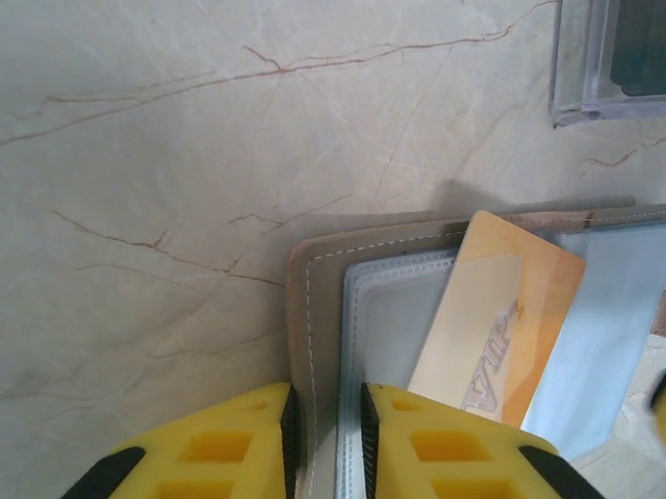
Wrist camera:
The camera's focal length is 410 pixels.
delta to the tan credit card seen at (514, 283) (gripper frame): 0.050 m to the right, then 0.016 m up, then 0.028 m forward.
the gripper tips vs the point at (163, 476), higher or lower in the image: Higher.
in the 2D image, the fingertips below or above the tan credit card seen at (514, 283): Below.
